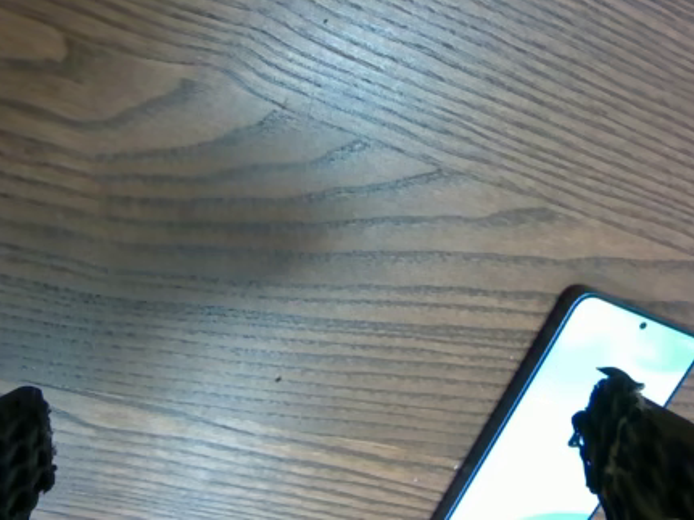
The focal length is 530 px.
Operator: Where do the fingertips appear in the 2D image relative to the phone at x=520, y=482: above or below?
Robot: In the 2D image, the fingertips are above the phone at x=520, y=482.
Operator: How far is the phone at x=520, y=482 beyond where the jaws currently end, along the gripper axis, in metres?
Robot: About 0.095 m, forward only.
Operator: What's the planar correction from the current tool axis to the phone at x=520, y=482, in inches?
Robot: Shift 4.0 in right and 5.5 in down.
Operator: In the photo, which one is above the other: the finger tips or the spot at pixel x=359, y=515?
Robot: In the photo, the finger tips are above the spot at pixel x=359, y=515.
